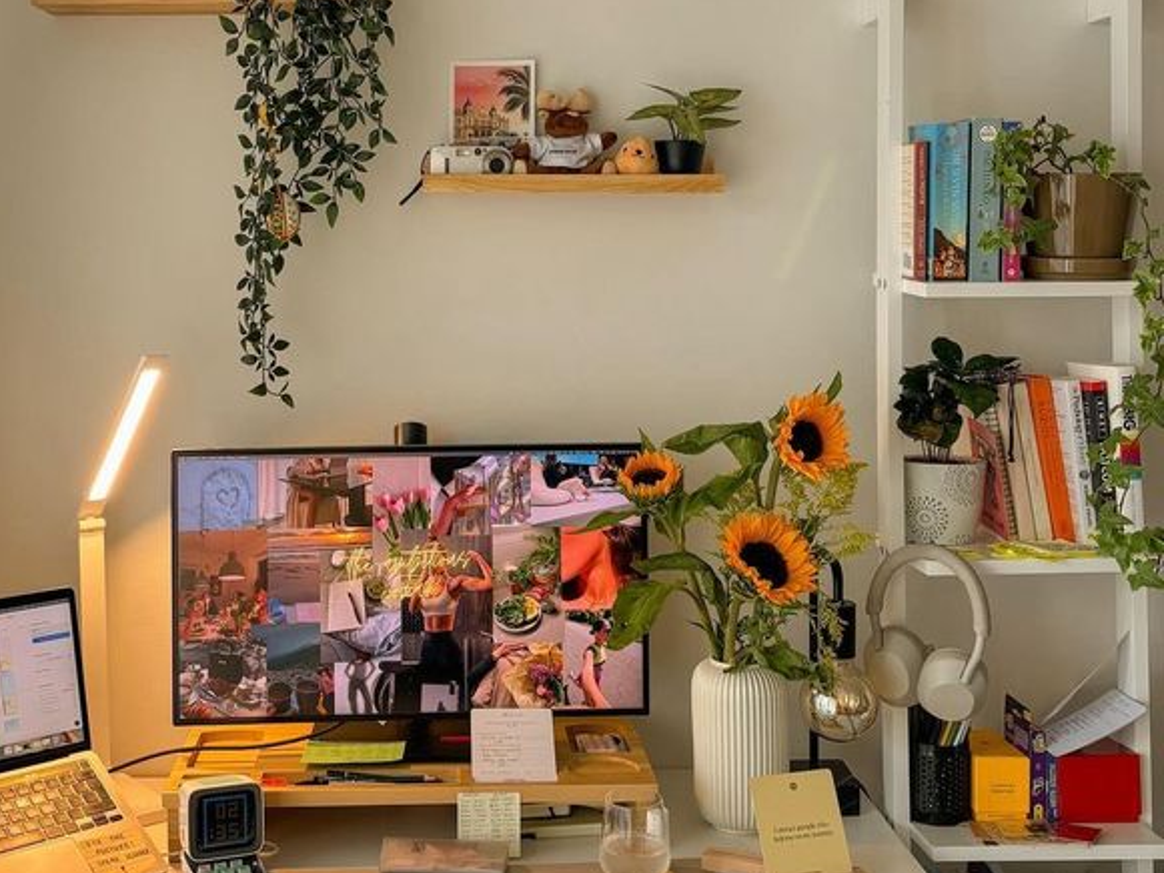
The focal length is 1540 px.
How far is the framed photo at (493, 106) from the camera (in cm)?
221.1
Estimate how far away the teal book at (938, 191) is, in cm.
205.1
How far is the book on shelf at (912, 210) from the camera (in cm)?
205.9
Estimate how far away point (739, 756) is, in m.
2.00
